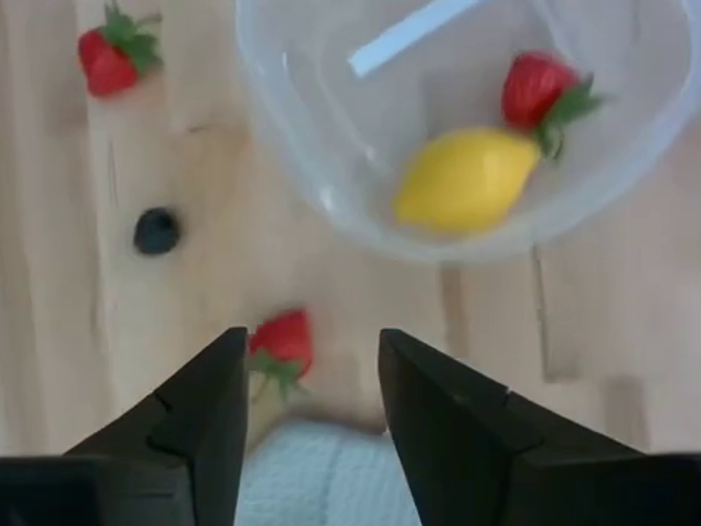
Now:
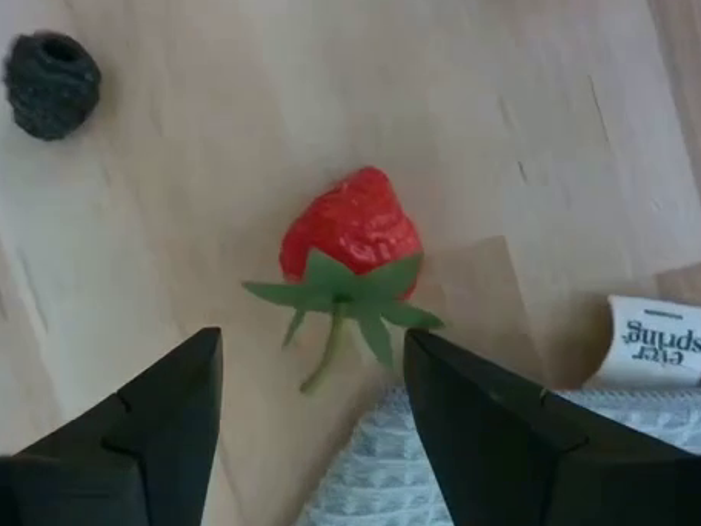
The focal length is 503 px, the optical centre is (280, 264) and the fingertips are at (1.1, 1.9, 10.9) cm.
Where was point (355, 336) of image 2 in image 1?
[275, 388]
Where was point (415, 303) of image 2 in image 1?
[307, 379]
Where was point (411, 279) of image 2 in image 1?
[305, 367]
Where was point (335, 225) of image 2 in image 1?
[273, 337]
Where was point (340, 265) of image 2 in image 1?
[272, 355]
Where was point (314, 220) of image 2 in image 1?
[264, 333]
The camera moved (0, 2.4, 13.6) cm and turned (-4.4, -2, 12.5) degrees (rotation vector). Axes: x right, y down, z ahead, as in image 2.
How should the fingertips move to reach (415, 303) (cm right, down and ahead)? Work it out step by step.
Same point in image 1: (307, 379)
Lens distortion: small
With the camera's turn undone = (307, 379) rotated by (4.4, 2, -12.5) degrees = (344, 329)
Shift in x = 344 - 415 = -71 px
Pixels from centre = 344 - 280 = 64 px
Depth = (focal length × move right - pixels from centre × move ahead) / shift = (503 × 0 - 64 × 13.6) / (-71) = (0 - 870.4) / (-71) = -870.4 / (-71) = 12.3 cm
Right of the camera = (x - centre x) × depth / focal length = (415 - 280) × 12.3 / 503 = 3.3 cm
Down from the camera = (y - centre y) × depth / focal length = (303 - 264) × 12.3 / 503 = 1.0 cm
From the fingertips = (right, down, depth) - fingertips = (3.3, 1.0, 12.3) - (1.1, 1.9, 10.9) = (2.2, -0.9, 1.4) cm
Between the fingers? no
